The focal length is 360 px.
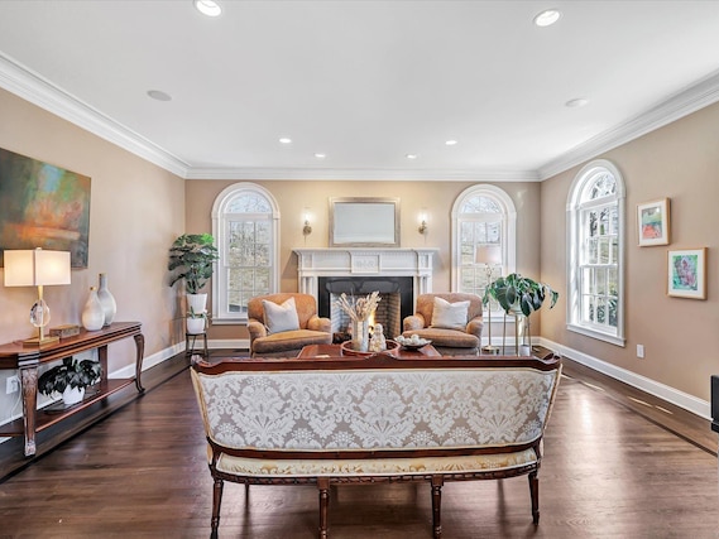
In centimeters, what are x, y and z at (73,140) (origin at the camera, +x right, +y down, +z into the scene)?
(-268, -121, 350)

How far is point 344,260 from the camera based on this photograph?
554cm

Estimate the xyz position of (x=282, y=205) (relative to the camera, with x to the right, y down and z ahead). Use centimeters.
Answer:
(-119, -100, 565)

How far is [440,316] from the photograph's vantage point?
4631mm

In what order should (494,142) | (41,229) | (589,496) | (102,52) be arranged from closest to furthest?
1. (589,496)
2. (102,52)
3. (41,229)
4. (494,142)

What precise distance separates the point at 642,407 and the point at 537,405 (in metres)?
2.34

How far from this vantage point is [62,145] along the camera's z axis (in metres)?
3.36

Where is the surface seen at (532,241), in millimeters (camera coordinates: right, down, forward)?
(2787, -446, 5650)

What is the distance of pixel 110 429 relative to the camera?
2.92 metres

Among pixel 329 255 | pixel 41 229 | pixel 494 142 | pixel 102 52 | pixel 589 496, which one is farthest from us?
pixel 329 255

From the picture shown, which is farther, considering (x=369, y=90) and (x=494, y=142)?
(x=494, y=142)

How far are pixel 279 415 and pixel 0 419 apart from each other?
2.59 metres

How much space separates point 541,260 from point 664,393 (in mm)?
2649

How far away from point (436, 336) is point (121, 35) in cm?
384

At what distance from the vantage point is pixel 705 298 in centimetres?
289

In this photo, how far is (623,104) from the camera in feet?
10.6

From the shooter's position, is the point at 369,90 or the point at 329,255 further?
the point at 329,255

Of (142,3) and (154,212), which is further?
(154,212)

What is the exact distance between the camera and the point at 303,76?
9.26ft

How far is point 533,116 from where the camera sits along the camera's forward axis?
11.6 ft

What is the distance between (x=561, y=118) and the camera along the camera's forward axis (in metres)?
3.57

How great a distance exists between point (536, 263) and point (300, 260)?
3.75 meters

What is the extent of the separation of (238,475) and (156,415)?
6.32ft
